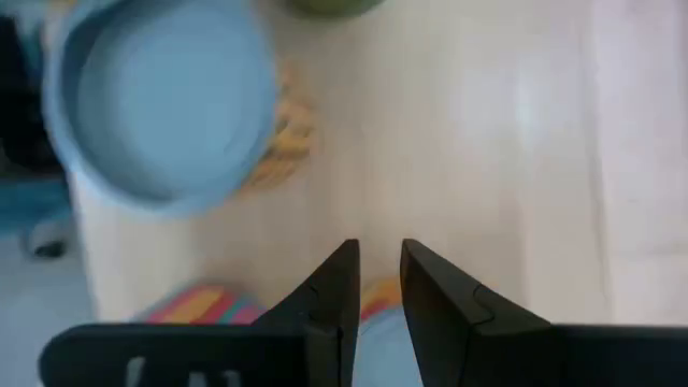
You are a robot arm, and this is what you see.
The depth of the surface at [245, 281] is 0.17 meters.
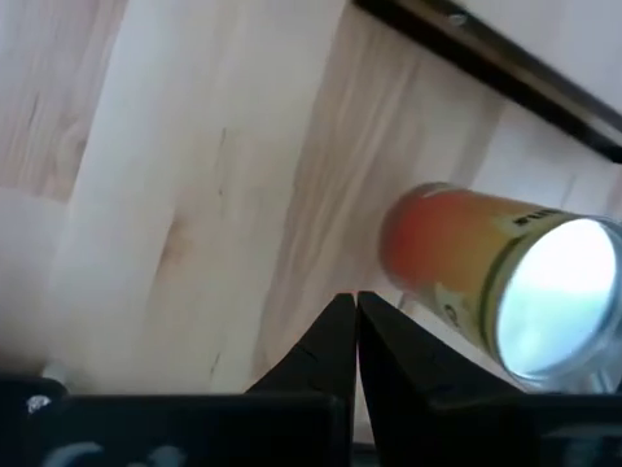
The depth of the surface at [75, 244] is 0.19 meters.
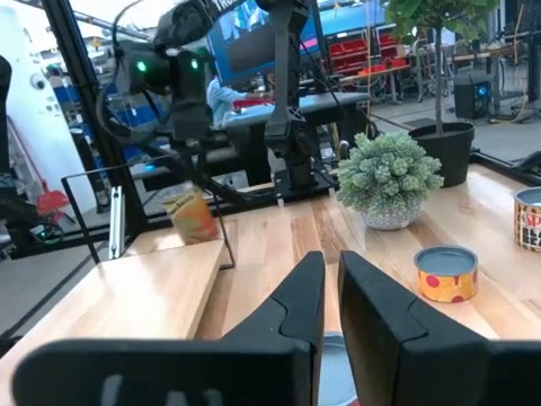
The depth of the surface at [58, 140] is 3.76 meters.
